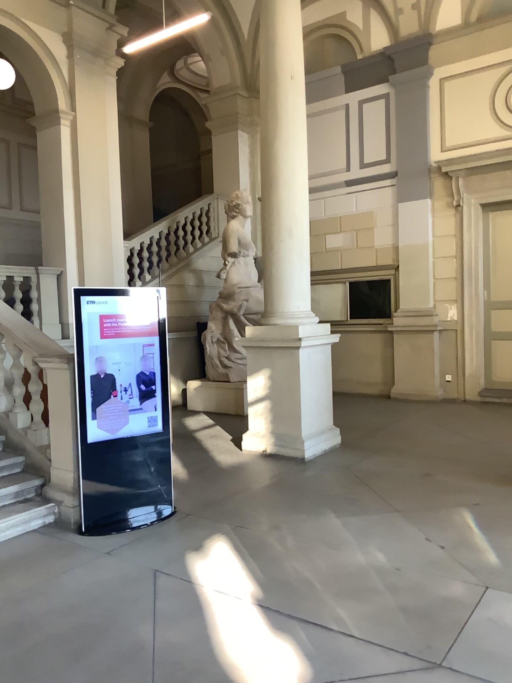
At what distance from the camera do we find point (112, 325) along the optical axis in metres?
4.38

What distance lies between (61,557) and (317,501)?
2.01m

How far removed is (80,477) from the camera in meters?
4.24

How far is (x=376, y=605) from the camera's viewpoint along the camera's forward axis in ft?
9.78

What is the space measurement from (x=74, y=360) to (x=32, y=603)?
1818mm

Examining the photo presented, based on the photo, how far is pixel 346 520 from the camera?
419cm

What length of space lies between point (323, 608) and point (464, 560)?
105 centimetres

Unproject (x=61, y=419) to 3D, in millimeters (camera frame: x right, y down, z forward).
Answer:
(-1529, 670, 4465)

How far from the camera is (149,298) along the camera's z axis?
459 centimetres

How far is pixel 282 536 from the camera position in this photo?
3932mm

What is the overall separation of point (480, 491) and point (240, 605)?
2568 millimetres

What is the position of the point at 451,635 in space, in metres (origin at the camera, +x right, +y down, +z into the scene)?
(0.94, 1.44, 2.71)

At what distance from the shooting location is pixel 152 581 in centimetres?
332

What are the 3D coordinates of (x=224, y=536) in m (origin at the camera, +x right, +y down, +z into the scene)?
(-0.22, 1.42, 3.96)

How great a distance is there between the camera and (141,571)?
3471 mm

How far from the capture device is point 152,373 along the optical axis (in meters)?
4.58
